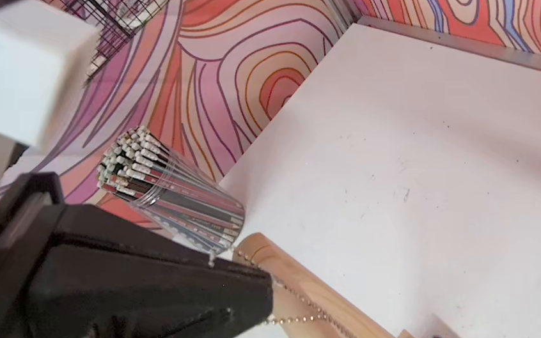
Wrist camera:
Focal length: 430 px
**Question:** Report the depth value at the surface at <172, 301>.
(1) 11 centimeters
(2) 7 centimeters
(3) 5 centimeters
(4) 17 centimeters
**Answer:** 4

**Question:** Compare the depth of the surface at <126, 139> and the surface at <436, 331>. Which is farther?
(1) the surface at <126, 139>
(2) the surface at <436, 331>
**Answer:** 1

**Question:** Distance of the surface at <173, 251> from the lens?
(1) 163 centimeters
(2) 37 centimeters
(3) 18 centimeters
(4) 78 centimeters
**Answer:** 3

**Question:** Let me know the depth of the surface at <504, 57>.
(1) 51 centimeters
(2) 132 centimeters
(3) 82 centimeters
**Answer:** 1

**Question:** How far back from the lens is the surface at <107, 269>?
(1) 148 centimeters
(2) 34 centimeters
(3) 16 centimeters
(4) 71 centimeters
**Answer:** 3

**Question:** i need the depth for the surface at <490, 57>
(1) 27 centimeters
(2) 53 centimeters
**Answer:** 2

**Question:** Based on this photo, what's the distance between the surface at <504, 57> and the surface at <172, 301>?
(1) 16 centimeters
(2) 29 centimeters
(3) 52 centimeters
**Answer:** 3

